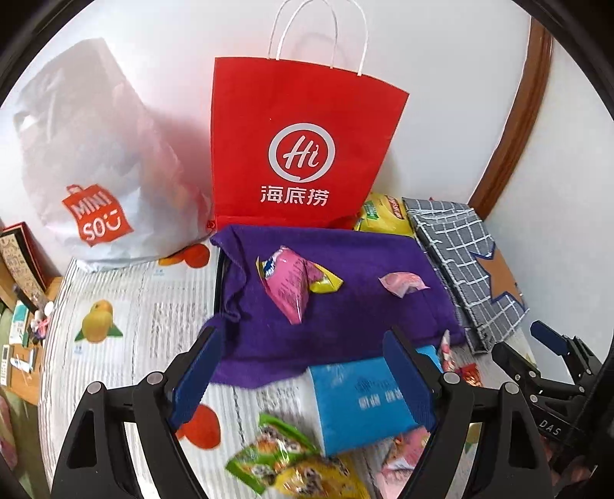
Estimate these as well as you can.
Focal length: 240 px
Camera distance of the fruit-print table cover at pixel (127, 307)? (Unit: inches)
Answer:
9.8 in
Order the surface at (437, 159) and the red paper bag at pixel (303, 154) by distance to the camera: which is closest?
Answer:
the red paper bag at pixel (303, 154)
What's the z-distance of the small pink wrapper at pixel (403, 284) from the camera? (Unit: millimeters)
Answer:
334 mm
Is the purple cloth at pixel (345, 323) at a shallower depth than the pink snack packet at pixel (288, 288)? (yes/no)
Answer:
no
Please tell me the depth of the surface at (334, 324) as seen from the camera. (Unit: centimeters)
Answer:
29.8 cm
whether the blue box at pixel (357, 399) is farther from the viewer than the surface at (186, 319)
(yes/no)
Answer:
no
